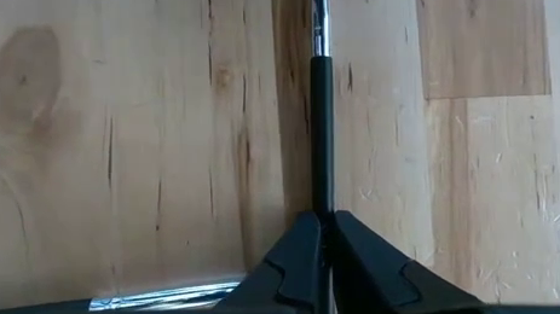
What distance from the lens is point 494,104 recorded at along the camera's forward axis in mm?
118

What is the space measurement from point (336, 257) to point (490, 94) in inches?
2.85

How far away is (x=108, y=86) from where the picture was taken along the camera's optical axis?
10.5 cm

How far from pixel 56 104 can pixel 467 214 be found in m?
0.119

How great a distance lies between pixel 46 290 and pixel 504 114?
139 millimetres

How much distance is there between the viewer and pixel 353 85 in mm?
113

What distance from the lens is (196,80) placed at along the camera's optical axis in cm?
10.8

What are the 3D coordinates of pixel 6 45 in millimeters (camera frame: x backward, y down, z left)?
(-103, -29, 71)

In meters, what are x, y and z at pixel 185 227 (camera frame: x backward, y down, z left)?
(-0.106, 0.019, 0.025)

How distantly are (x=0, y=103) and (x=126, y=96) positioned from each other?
0.102 feet

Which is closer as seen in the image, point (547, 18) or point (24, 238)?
point (24, 238)

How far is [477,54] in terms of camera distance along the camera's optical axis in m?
0.118

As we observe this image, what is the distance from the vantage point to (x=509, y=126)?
11.8 centimetres

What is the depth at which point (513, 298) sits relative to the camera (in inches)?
4.55

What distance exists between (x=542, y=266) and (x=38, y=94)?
6.02 inches

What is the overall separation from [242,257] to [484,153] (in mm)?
78

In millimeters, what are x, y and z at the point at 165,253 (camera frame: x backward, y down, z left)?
(-105, 26, 30)

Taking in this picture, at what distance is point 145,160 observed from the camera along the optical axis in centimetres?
10.5

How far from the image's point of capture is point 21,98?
0.337ft
